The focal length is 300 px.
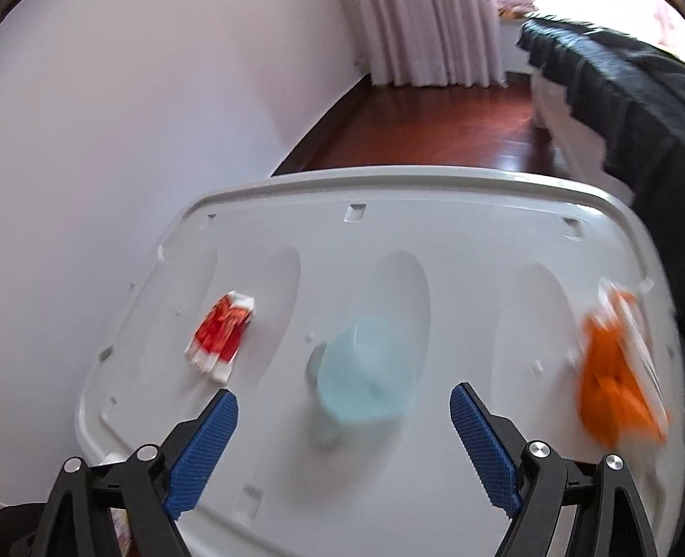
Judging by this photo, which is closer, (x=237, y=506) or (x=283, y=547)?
(x=283, y=547)

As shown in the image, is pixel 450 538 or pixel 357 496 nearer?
pixel 450 538

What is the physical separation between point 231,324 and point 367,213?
174 millimetres

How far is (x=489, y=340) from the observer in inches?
7.57

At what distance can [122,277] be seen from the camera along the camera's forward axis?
0.547m

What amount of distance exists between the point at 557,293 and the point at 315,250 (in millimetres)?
227

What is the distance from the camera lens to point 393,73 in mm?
1510

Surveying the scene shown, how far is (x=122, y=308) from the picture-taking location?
1.125ft

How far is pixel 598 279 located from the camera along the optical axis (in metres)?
0.188

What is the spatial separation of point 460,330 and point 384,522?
144 mm

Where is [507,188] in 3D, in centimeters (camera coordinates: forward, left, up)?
(27.5, -17.5, 10.1)

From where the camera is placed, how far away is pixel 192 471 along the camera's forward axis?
63 millimetres

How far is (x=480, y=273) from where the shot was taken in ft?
0.749

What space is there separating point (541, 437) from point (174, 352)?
0.331 m

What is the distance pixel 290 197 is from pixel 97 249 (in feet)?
1.559

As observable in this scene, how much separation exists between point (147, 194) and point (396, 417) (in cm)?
71.4

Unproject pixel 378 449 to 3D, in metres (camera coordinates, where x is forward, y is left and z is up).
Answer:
(0.168, -0.024, -0.109)

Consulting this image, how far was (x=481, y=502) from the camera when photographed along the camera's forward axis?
0.127 metres

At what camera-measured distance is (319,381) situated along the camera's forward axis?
20.7 centimetres

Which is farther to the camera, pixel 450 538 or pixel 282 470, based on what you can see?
pixel 282 470

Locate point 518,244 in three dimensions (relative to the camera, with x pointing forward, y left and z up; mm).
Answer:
(234, -157, 35)

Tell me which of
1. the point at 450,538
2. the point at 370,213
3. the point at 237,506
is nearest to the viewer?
the point at 450,538

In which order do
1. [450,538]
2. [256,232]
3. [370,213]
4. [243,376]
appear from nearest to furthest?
1. [450,538]
2. [243,376]
3. [370,213]
4. [256,232]
